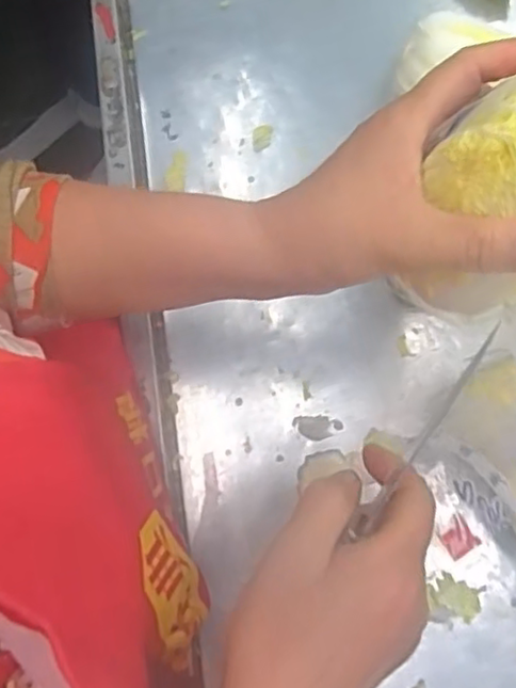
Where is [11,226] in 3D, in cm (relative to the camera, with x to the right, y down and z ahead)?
(-10.8, -5.3, 30.2)

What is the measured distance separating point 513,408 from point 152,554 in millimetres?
218

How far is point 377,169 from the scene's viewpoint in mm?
266

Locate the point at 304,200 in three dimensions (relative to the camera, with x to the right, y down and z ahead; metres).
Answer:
(0.019, -0.061, 0.278)

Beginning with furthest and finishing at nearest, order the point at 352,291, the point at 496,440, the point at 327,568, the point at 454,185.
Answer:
the point at 352,291
the point at 496,440
the point at 327,568
the point at 454,185

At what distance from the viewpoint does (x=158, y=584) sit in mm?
344

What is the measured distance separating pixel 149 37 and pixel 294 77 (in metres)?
0.125

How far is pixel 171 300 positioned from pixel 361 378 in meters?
0.207

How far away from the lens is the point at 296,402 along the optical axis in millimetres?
486

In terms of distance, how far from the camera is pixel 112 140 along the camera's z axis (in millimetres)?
489

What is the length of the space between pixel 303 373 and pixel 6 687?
0.302 m

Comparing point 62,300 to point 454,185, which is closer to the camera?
point 454,185

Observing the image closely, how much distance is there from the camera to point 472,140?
0.765 feet

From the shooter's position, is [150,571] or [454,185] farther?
[150,571]

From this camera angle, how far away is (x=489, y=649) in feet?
1.507

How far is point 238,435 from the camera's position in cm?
48.3

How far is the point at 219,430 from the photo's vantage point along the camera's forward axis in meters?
0.483

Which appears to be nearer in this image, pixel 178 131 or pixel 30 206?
pixel 30 206

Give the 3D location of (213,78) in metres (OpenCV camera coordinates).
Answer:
(-0.036, -0.213, 0.519)

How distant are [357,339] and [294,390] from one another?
5.7 centimetres

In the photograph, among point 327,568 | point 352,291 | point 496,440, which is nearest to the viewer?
point 327,568

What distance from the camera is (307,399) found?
48.7 cm

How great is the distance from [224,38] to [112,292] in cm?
31.2
